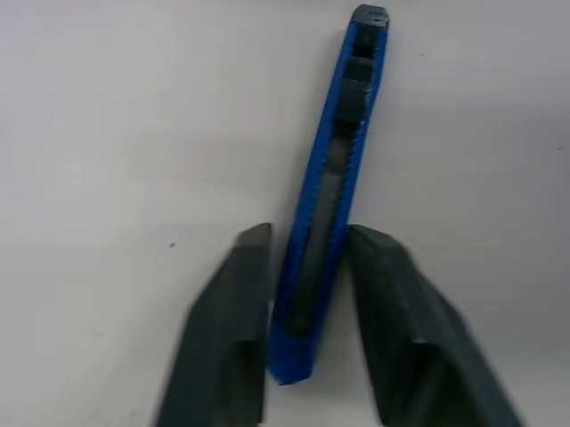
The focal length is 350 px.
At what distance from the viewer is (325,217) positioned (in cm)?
9.4

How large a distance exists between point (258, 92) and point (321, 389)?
8.8 cm

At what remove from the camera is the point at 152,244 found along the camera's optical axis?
0.101 meters

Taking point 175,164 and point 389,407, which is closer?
point 389,407

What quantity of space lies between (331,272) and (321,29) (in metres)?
0.080

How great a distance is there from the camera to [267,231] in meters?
0.087

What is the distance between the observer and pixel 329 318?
9.3 cm

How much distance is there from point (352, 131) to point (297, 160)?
0.018 m

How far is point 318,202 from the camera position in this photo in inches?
3.81

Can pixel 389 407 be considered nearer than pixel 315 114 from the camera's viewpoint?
Yes

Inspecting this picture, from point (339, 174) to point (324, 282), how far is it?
3.1 cm

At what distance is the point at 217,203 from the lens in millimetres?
103

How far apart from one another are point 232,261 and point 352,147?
1.95 inches

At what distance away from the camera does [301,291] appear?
3.50 inches

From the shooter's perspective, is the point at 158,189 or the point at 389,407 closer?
the point at 389,407

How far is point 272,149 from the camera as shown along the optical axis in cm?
10.6

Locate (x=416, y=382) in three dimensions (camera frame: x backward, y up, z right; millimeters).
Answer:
(-62, -30, 24)

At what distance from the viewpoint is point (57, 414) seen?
9.0 centimetres

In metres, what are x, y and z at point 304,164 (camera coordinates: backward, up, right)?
(-0.104, 0.015, 0.006)

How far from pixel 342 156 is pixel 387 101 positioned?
0.082ft

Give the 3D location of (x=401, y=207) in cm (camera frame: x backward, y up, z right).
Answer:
(-10.0, 0.2, 3.3)
